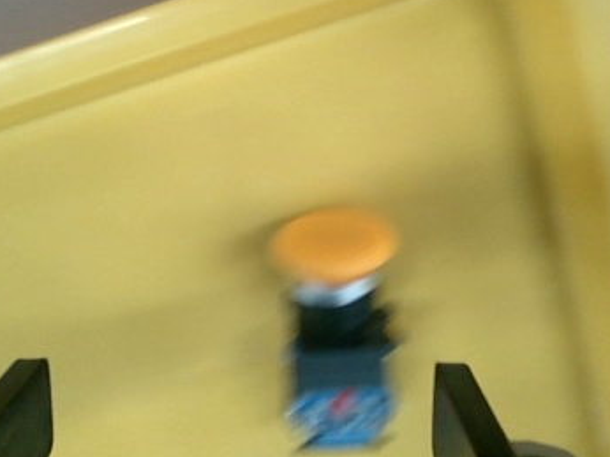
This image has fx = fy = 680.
Q1. Which vertical edge of the picture, right or left, is furthest from the yellow tray near (69,202)?
A1. right

Q2. Facing the same way as the lens, would the yellow tray near (69,202) be off to your left or right?
A2. left

